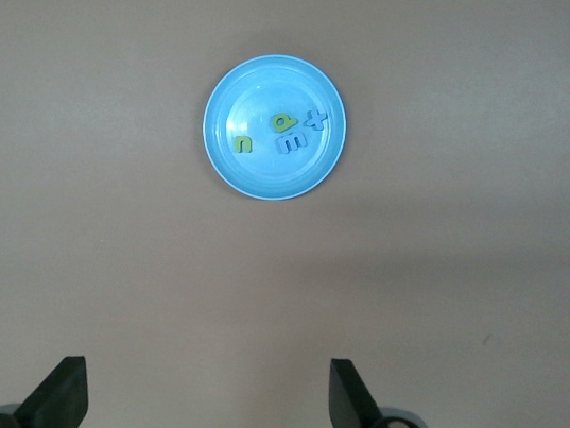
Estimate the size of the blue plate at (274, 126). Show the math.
Physical size ≈ 19.6 cm
Edges: (274, 55), (274, 199)
Size in pixels = 199 - 55 = 144 px
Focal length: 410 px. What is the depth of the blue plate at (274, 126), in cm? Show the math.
Distance = focal length * physical size / size in pixels = 410 * 19.6 / 144 = 55.8 cm
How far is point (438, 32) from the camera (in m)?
0.560
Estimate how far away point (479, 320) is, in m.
0.629
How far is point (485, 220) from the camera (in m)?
0.602
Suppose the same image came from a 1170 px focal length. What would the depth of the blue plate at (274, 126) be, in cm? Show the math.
Distance = focal length * physical size / size in pixels = 1170 * 19.6 / 144 = 159.2 cm
